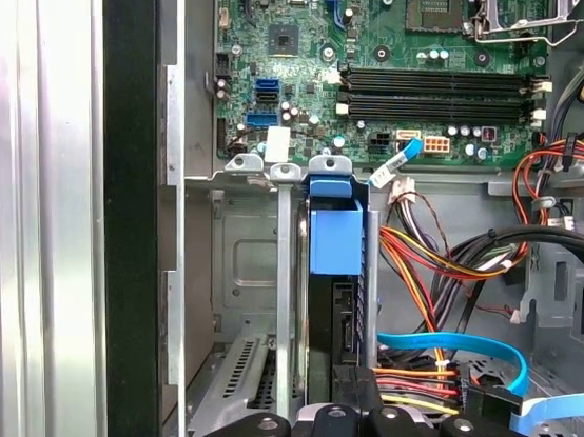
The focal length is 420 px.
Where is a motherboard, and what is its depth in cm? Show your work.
Position in the image: (353, 60)
Endpoints: (215, 66), (545, 66)
Size in pixels = 545 - 215 = 330 px
True size: about 24.2 cm
Depth = focal length * true size / size in pixels = 420 * 24.2 / 330 = 30.8 cm
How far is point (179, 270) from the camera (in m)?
0.157
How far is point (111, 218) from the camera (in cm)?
14.9
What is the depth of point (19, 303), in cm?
32.0
